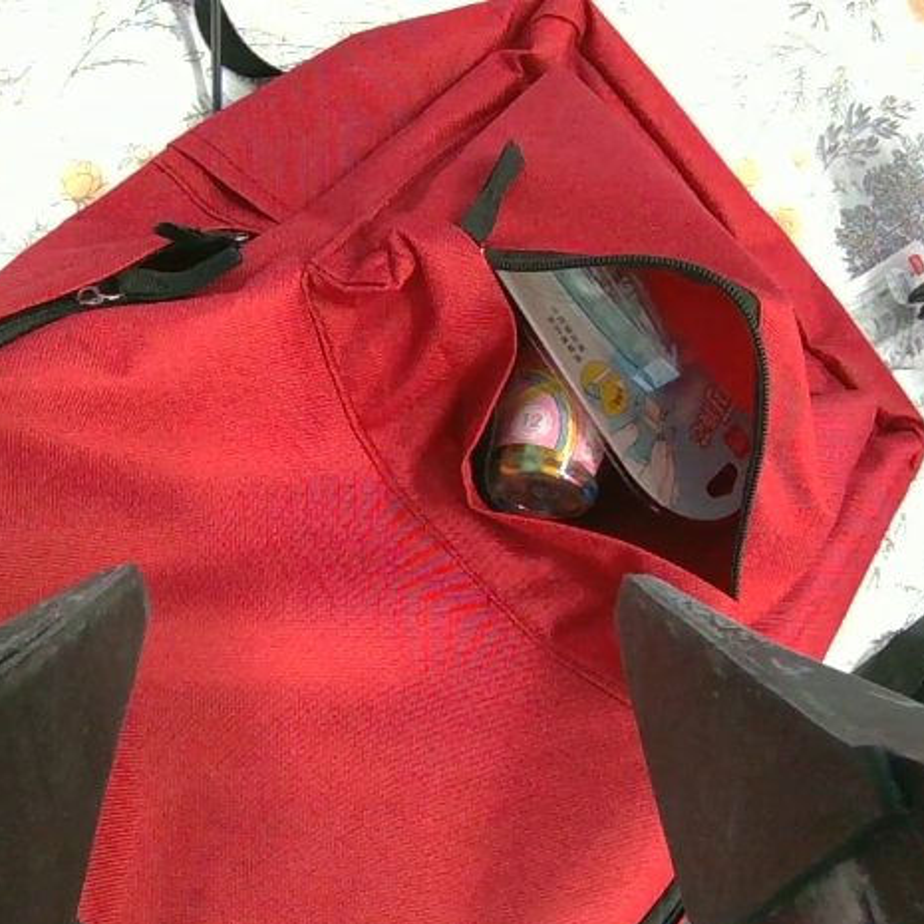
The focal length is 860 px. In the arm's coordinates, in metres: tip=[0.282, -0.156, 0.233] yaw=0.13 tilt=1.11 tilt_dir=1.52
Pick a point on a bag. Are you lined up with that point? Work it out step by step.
Bag: pixel (197, 408)
Going straight down, the gripper lands at: (236, 624)
Offset right in the image ≈ -0.016 m
Offset up in the image ≈ 0.067 m
Image right, in the arm's axes = (cos(yaw), sin(yaw)) = (cos(0.13), sin(0.13)) = (0.992, 0.130)
Image up, in the arm's axes = (-sin(yaw), cos(yaw)) = (-0.130, 0.992)
Move = offset right × image right + offset up × image up = -0.016 × (0.992, 0.130) + 0.067 × (-0.130, 0.992) = (-0.025, 0.064) m
Goal = tip + move = (0.282, -0.156) + (-0.025, 0.064) = (0.257, -0.092) m
Length of the move = √((-0.025)² + 0.064²) = 0.069 m
Lined up (within 0.02 m)? 0.069 ≥ 0.02, so no
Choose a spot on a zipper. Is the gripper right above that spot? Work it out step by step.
Zipper: pixel (507, 259)
Going straight down, the gripper lands at: (236, 624)
Offset right in the image ≈ 0.075 m
Offset up in the image ≈ 0.117 m
Image right, in the arm's axes = (cos(yaw), sin(yaw)) = (cos(0.13), sin(0.13)) = (0.992, 0.130)
Image up, in the arm's axes = (-sin(yaw), cos(yaw)) = (-0.130, 0.992)
Move = offset right × image right + offset up × image up = 0.075 × (0.992, 0.130) + 0.117 × (-0.130, 0.992) = (0.059, 0.126) m
Goal = tip + move = (0.282, -0.156) + (0.059, 0.126) = (0.341, -0.030) m
Length of the move = √(0.059² + 0.126²) = 0.139 m
Lined up (within 0.02 m)? 0.139 ≥ 0.02, so no
